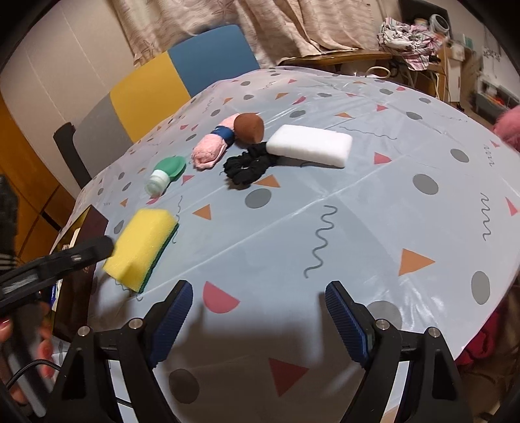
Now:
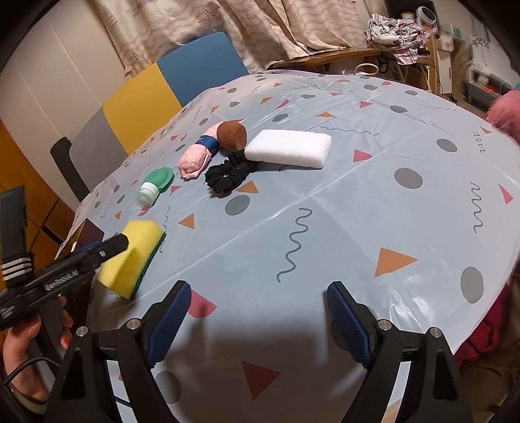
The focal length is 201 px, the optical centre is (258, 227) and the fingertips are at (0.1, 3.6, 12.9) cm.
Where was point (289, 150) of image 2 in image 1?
[312, 147]
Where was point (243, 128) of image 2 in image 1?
[261, 121]
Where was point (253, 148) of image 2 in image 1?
[275, 142]
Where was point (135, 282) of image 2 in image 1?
[145, 274]
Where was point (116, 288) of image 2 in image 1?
[124, 280]
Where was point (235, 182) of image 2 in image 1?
[255, 175]
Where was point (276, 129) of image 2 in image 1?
[298, 125]
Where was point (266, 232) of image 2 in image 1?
[291, 227]
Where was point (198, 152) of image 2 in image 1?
[214, 142]
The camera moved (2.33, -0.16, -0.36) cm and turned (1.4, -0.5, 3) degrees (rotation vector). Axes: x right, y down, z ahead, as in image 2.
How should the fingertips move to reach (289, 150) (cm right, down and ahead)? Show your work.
Same point in image 1: (312, 147)
Lens distortion: too large to triangulate
Estimated depth ~ 21.3 cm
Right of the camera ~ 3.6 cm
Down from the camera ~ -8.7 cm
Offset = (right, down, depth) - fingertips = (3.6, -8.7, 21.3) - (0.1, 3.6, 12.9) = (3.5, -12.3, 8.4) cm
Would closing now pinch that exact spot? no
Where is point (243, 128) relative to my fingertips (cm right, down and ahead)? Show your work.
Same point in image 1: (261, 121)
Lens distortion: too large to triangulate
Estimated depth ~ 29.3 cm
Right of the camera ~ -2.4 cm
Down from the camera ~ -15.8 cm
Offset = (right, down, depth) - fingertips = (-2.4, -15.8, 29.3) - (0.1, 3.6, 12.9) = (-2.5, -19.4, 16.4) cm
Would closing now pinch that exact spot? no
